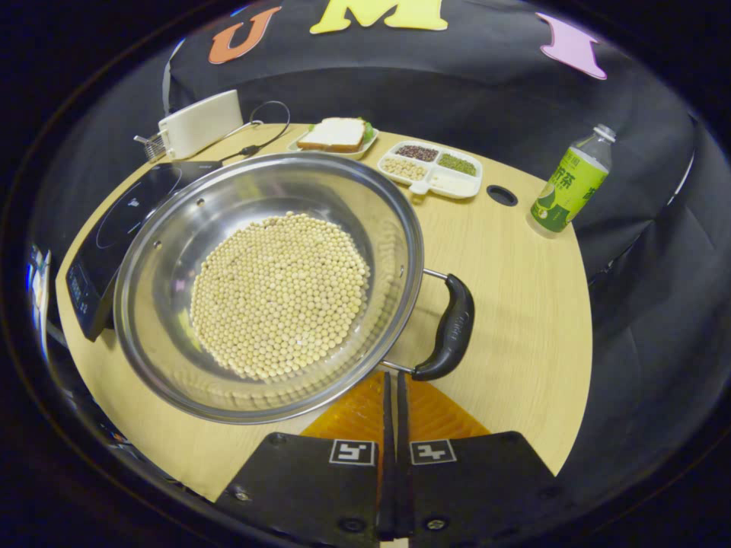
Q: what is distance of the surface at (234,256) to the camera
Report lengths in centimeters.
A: 23.3 cm
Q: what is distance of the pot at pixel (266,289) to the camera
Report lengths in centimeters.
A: 21.6 cm
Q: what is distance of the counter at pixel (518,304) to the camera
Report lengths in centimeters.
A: 22.1 cm
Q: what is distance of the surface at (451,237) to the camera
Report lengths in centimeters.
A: 27.6 cm
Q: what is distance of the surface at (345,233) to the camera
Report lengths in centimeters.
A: 24.1 cm
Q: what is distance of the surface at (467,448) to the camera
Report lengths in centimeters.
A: 5.6 cm
